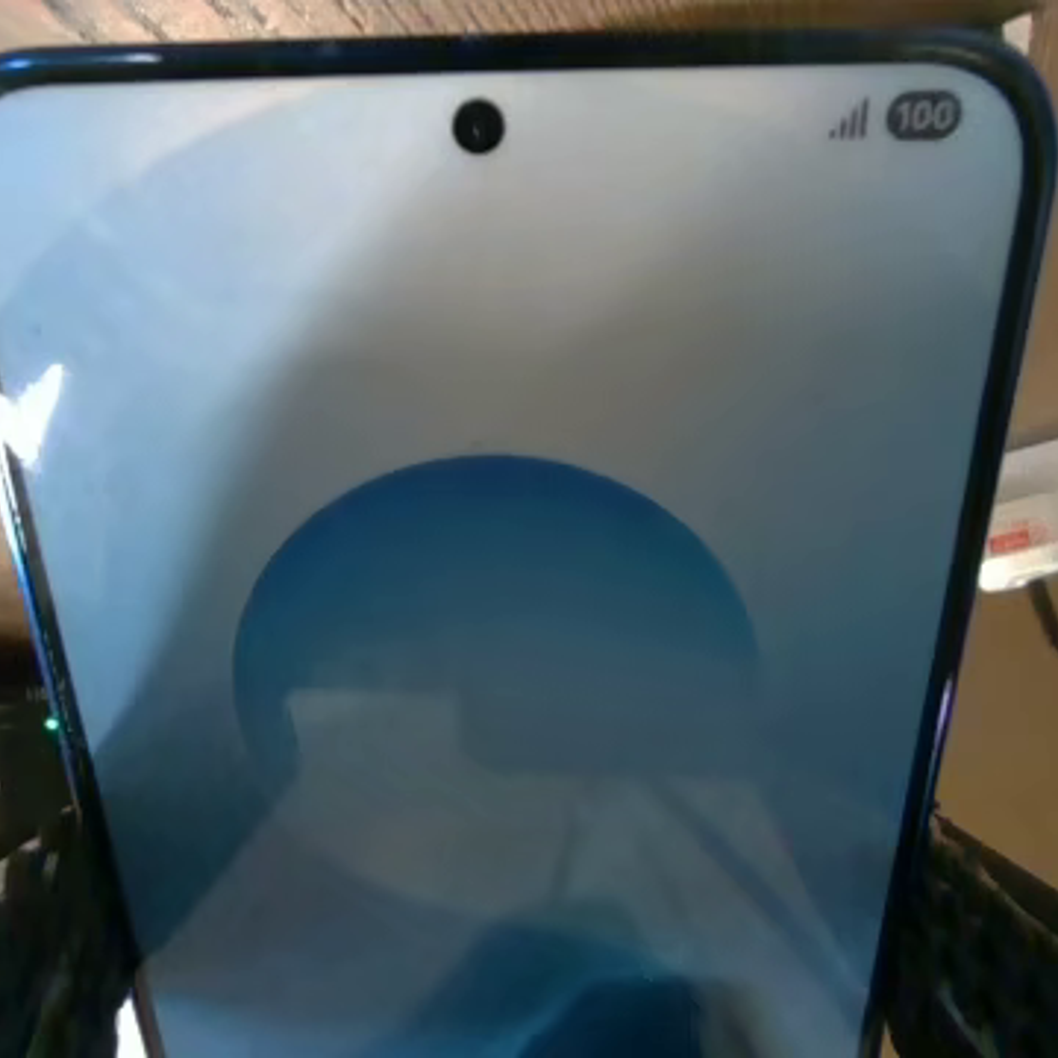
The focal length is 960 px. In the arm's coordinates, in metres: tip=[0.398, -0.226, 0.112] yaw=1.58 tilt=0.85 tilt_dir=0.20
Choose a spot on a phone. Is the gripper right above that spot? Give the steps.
Phone: pixel (495, 336)
Where the gripper would land: (504, 868)
Offset right in the picture: about 0.006 m
Offset up in the picture: about 0.039 m
Picture right, in the arm's axes = (cos(yaw), sin(yaw)) = (cos(1.58), sin(1.58)) = (-0.009, 1.000)
Picture up, in the arm's axes = (-sin(yaw), cos(yaw)) = (-1.000, -0.009)
Move = offset right * picture right + offset up * picture up = 0.006 * (-0.009, 1.000) + 0.039 * (-1.000, -0.009) = (-0.039, 0.006) m
New position = tip + move = (0.398, -0.226) + (-0.039, 0.006) = (0.359, -0.220) m
Length of the move = sqrt((-0.039)^2 + 0.006^2) = 0.039 m
Lined up (within 0.02 m)? 0.039 >= 0.02, so no
